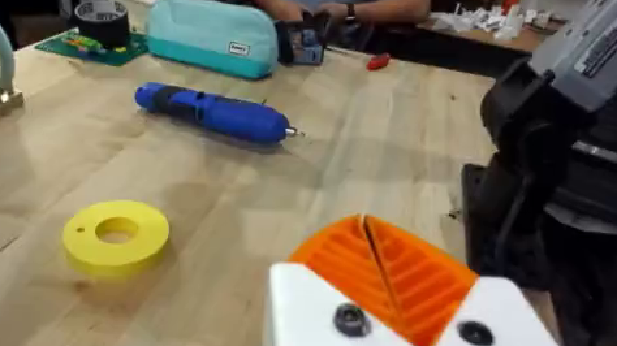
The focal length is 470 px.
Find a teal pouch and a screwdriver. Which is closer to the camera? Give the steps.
Teal pouch: at (212, 34), depth ≈ 76.1 cm
Screwdriver: at (212, 111), depth ≈ 58.2 cm
Depths: 58.2 < 76.1
Closer: screwdriver
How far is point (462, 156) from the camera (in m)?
0.619
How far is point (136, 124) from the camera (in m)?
0.605
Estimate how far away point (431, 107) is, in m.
0.744
